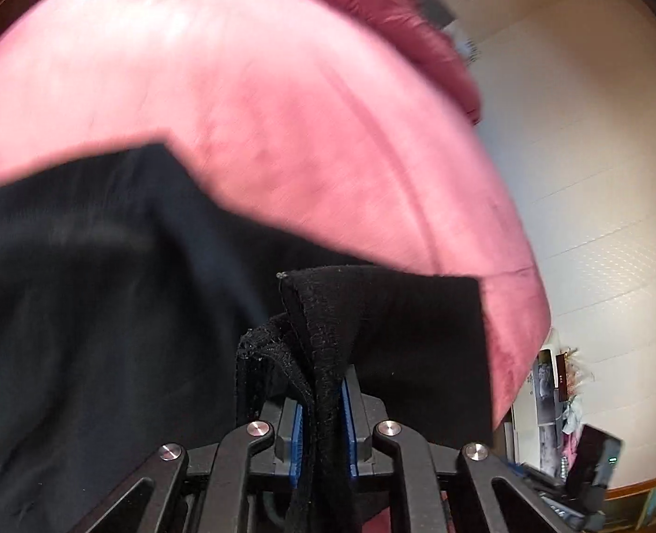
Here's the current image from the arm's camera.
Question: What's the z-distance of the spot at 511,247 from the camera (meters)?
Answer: 0.653 meters

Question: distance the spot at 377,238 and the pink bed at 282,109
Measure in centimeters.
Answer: 14.2 centimeters

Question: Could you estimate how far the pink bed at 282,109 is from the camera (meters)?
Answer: 0.227 meters

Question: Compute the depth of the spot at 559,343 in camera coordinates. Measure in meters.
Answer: 1.277 meters

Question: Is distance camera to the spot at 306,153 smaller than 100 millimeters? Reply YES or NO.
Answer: NO

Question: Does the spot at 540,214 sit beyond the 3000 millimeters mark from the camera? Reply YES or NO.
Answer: NO

